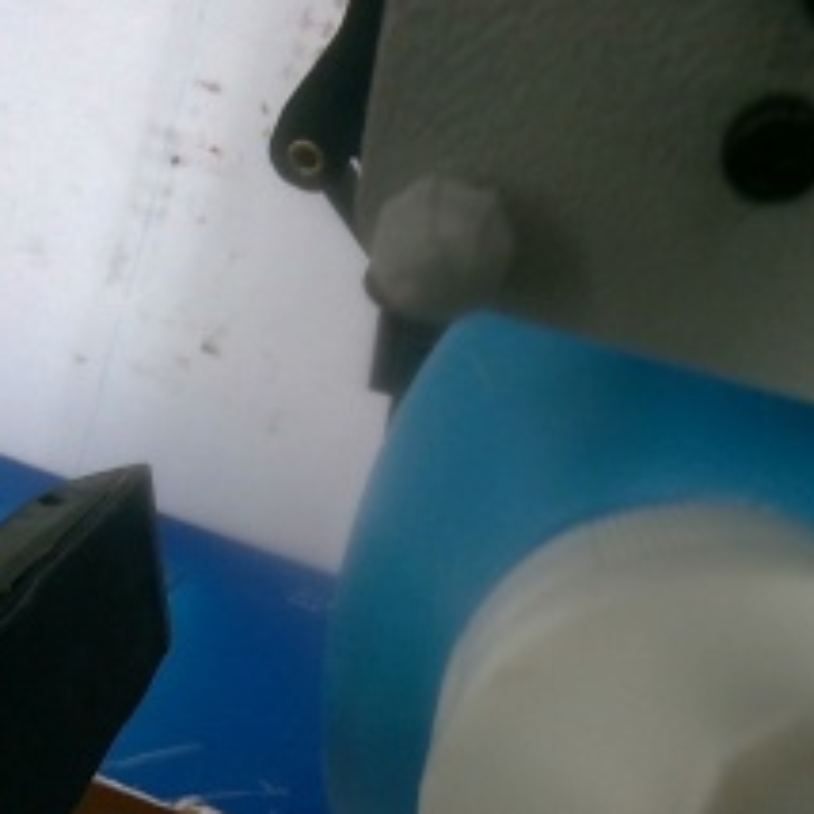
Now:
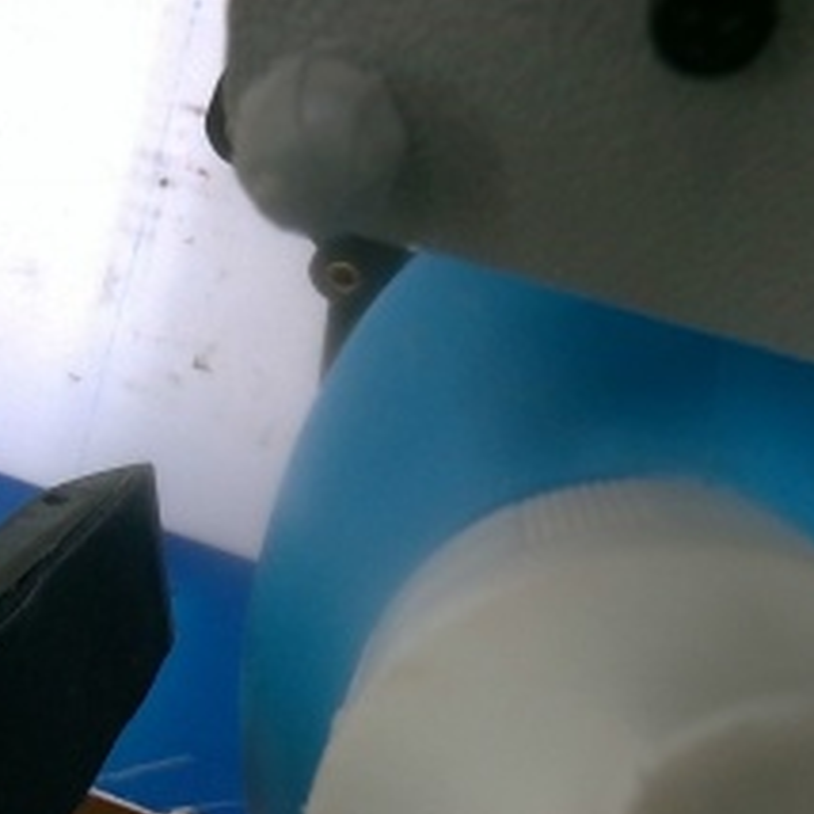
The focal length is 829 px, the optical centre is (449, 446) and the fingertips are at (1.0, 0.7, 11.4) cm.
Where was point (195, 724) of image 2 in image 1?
[202, 712]
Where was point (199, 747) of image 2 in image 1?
[207, 735]
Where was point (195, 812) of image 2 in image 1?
[203, 801]
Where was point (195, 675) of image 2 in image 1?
[203, 663]
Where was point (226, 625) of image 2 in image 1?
[234, 615]
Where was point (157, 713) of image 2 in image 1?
[163, 701]
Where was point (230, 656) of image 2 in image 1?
[240, 648]
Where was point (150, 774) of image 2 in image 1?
[156, 762]
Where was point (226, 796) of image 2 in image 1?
[235, 785]
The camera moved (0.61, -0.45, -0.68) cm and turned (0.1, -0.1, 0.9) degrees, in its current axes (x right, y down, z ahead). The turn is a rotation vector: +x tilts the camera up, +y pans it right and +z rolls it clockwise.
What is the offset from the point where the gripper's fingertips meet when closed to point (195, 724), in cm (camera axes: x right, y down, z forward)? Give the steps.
Match in image 1: (202, 712)
Lens distortion: small
Without the rotation = (202, 712) rotated by (-0.1, 0.1, -0.9) degrees = (208, 717)
Shift in x = 208 - 195 = 13 px
Pixels from centre = 208 - 449 = -241 px
Depth = (focal length · move right - pixels from centre · move ahead) / shift = (829 · 0.61 - (-241) · (-0.68)) / 13 = (505.69 - 163.88) / 13 = 341.81 / 13 = 26.3 cm
Right of the camera = (x - centre x) · depth / focal length = (195 - 449) · 26.3 / 829 = -8.1 cm
Down from the camera = (y - centre y) · depth / focal length = (724 - 446) · 26.3 / 829 = 8.8 cm
Offset = (right, down, depth) - fingertips = (-8.1, 8.8, 26.3) - (1.0, 0.7, 11.4) = (-9.1, 8.1, 14.9) cm
Would closing now pinch that exact spot? no
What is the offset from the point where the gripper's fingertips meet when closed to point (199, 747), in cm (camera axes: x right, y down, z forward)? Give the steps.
Match in image 1: (207, 735)
Lens distortion: small, but there's too little parallax to triangulate reliably
Depth ≈ 24.5 cm
Right of the camera = (x - centre x) · depth / focal length = (199 - 449) · 24.5 / 829 = -7.4 cm
Down from the camera = (y - centre y) · depth / focal length = (747 - 446) · 24.5 / 829 = 8.9 cm
Offset = (right, down, depth) - fingertips = (-7.4, 8.9, 24.5) - (1.0, 0.7, 11.4) = (-8.4, 8.2, 13.1) cm
Would closing now pinch that exact spot? no
